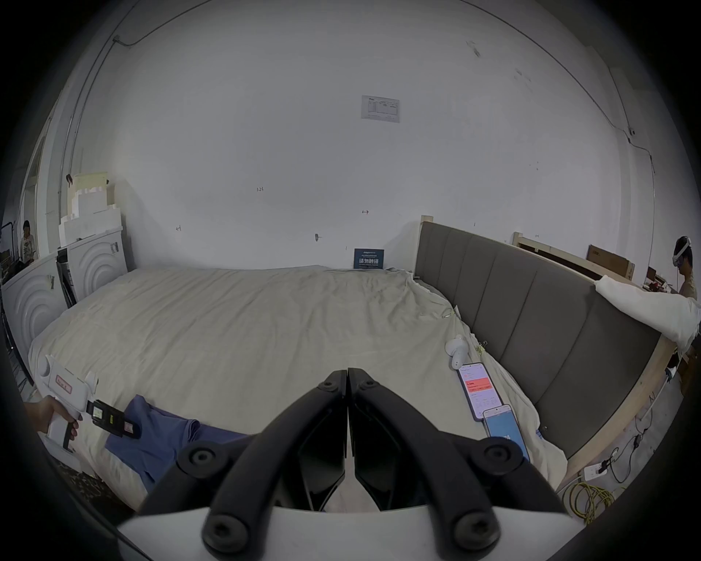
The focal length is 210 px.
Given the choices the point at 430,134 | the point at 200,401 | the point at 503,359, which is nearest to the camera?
the point at 200,401

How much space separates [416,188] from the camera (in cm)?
108.7

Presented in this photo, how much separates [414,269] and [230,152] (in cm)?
128.9

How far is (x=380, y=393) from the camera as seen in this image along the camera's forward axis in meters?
0.077

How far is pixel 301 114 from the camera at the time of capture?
2.923ft

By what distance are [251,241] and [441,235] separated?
3.382 ft

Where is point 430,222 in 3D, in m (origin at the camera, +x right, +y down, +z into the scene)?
(0.406, -0.300, 0.981)

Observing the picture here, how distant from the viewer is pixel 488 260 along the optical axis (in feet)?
1.692

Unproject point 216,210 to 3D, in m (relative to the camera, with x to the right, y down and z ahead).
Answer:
(-0.819, -0.430, 1.044)

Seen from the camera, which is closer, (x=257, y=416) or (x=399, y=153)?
(x=257, y=416)

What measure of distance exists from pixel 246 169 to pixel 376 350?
45.36 inches

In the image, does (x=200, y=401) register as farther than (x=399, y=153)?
No

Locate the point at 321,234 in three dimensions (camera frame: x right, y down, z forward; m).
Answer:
(-0.166, -0.267, 1.153)

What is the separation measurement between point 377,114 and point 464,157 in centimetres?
59.1

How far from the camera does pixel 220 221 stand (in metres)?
1.070

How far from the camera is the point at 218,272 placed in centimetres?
103.4

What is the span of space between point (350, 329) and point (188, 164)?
139.1 cm

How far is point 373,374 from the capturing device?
44.6 centimetres

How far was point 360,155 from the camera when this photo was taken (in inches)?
39.68

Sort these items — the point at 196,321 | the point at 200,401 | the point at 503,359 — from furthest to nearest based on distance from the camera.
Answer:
the point at 196,321, the point at 503,359, the point at 200,401

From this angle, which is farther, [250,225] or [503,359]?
[250,225]

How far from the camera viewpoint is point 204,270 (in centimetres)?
105.4

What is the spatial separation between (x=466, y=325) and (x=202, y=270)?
53.62 inches
